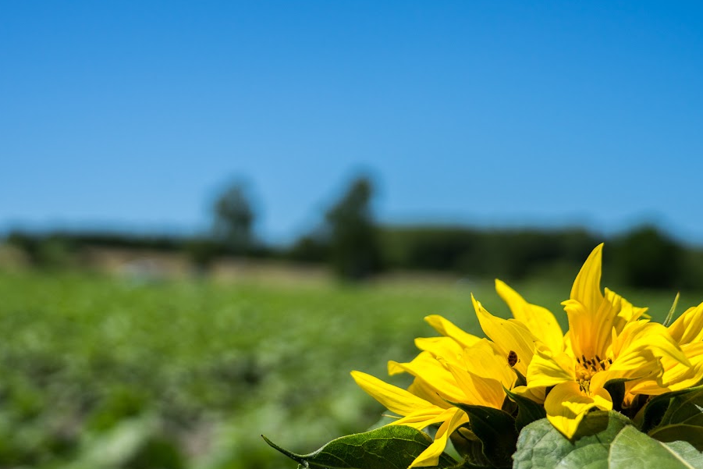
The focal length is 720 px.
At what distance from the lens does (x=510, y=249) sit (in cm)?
6453

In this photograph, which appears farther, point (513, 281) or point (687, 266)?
point (687, 266)

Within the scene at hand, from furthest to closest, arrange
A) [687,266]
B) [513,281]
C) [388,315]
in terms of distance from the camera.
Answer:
[687,266] → [513,281] → [388,315]

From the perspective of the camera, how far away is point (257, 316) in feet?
45.5

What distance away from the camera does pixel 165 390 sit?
7.11 meters

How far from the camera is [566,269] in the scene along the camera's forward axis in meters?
48.5

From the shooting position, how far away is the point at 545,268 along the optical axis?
2244 inches

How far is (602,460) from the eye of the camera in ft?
1.58

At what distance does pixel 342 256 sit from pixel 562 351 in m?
68.2

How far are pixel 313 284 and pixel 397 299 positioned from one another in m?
26.6

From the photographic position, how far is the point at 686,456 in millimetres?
493

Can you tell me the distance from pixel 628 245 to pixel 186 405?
1665 inches

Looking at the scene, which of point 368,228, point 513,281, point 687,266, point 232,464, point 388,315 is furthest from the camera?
point 368,228

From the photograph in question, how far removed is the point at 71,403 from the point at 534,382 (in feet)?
23.0

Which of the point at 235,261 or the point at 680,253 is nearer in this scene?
the point at 680,253

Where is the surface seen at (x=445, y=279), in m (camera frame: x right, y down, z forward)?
(7.60, 3.66, 57.38)

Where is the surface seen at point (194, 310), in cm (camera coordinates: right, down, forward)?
(-313, 154, 1435)

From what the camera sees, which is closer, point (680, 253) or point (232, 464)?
point (232, 464)

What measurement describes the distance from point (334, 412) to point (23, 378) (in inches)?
165

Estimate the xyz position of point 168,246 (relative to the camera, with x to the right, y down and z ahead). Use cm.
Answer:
(-1920, 136, 7562)

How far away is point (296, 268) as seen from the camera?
2825 inches

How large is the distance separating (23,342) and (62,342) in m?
0.45

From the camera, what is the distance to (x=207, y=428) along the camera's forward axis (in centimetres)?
666
